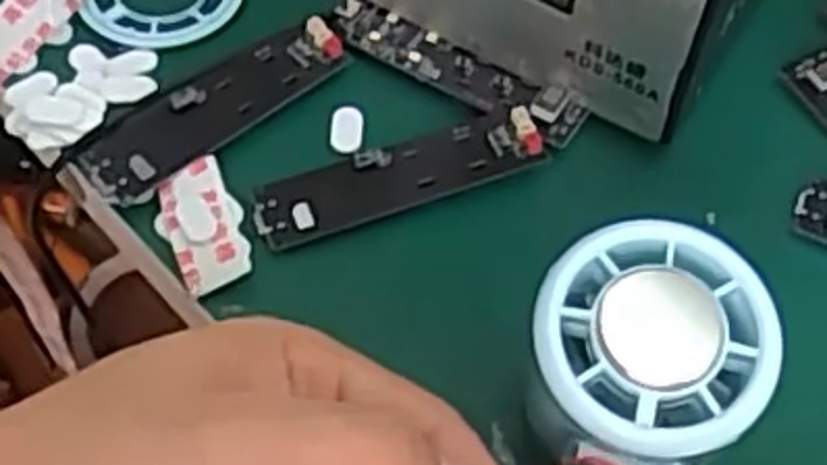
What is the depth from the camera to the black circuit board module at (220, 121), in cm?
39.5
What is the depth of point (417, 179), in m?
0.378
